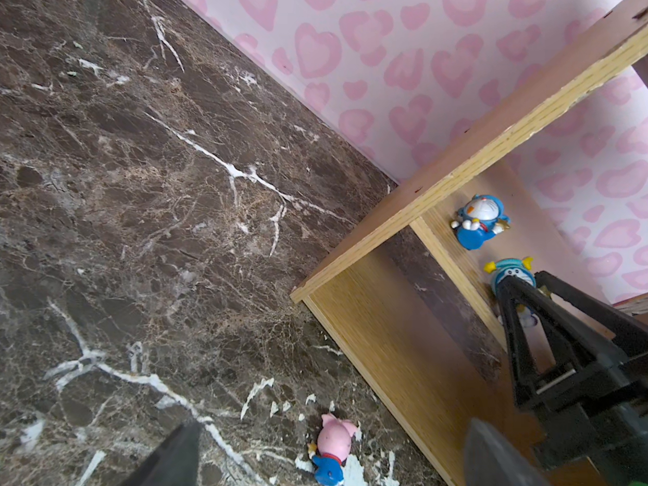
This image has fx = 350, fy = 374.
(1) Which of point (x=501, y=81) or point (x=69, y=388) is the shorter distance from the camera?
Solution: Point (x=69, y=388)
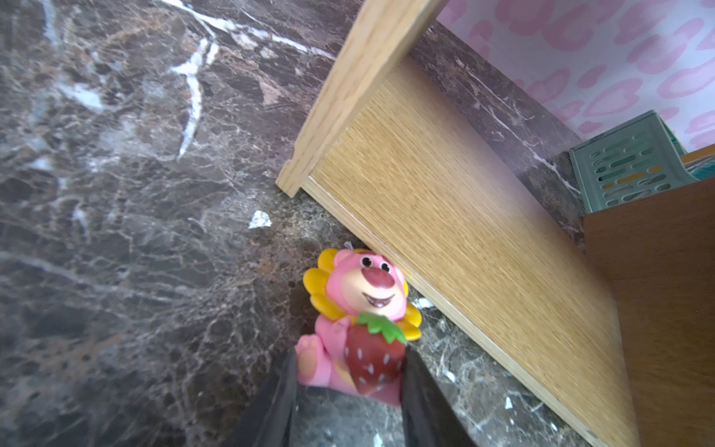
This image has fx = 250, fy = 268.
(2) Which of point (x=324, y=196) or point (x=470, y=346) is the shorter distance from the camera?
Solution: Point (x=324, y=196)
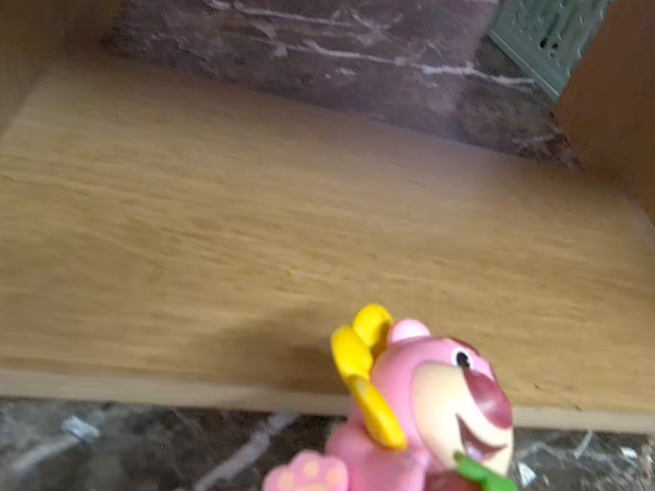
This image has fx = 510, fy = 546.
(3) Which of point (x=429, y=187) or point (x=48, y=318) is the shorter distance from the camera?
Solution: Point (x=48, y=318)
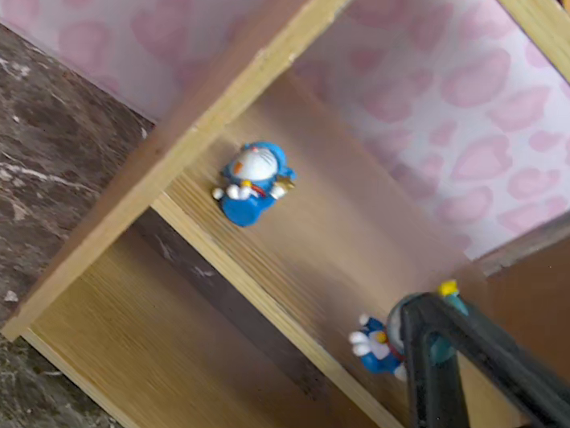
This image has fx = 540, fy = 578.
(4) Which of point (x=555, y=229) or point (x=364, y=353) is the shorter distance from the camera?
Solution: Point (x=364, y=353)
